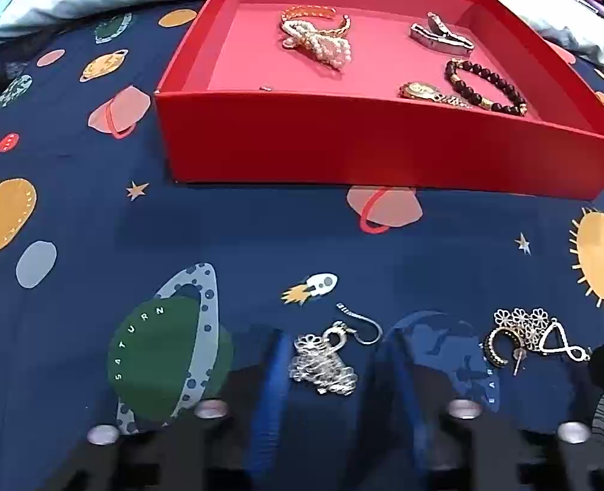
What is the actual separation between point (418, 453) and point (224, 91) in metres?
0.125

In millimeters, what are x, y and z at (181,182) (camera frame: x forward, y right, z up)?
(164, -56, 29)

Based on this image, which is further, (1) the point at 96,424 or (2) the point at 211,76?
(2) the point at 211,76

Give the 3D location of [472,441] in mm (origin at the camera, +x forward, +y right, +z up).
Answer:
(63, 34, -41)

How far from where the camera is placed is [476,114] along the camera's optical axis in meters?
0.129

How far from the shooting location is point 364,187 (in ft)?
0.552

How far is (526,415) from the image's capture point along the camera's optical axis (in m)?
0.113

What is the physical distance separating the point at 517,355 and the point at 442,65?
0.222m

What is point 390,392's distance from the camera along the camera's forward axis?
12.0 centimetres

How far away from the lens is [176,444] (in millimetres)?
65

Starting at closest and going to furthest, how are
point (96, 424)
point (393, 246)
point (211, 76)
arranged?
1. point (96, 424)
2. point (393, 246)
3. point (211, 76)

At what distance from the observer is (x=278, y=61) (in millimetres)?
228

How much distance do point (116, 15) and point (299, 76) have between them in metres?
0.233

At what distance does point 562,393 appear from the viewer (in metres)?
0.117

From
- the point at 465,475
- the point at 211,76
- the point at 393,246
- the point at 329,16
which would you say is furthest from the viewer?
the point at 329,16

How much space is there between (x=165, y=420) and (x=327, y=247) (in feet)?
0.298

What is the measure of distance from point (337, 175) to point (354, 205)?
16 mm

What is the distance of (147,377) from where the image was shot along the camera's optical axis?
11.7 centimetres

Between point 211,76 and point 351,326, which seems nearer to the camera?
point 351,326

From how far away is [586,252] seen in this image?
0.156 metres

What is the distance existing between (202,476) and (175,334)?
7.5 centimetres

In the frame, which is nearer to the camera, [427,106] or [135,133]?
[427,106]

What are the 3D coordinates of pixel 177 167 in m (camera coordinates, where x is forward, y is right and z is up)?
(0.153, -0.054, 0.033)
